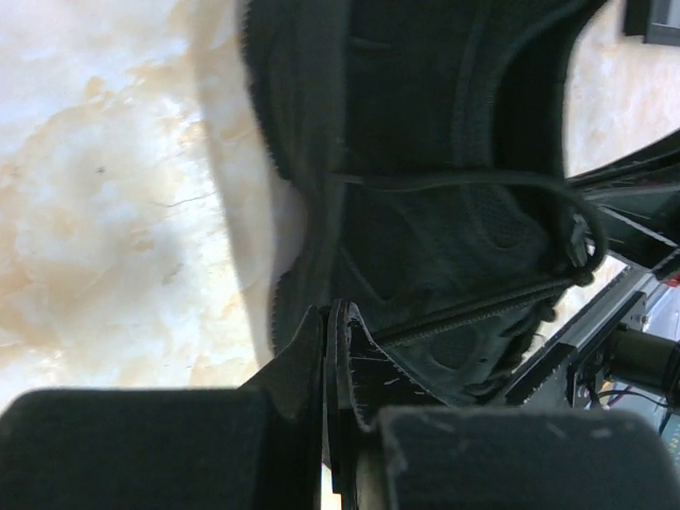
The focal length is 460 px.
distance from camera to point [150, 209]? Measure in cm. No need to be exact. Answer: It's roughly 16 cm from the lens.
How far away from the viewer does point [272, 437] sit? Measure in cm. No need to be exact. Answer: I'd say 3 cm.
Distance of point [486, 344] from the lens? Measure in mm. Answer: 180 mm or so.
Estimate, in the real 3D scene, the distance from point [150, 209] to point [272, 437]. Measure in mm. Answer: Around 146 mm, point to point.
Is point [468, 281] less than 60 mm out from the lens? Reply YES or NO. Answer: NO
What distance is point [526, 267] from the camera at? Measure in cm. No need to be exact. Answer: Approximately 16 cm.
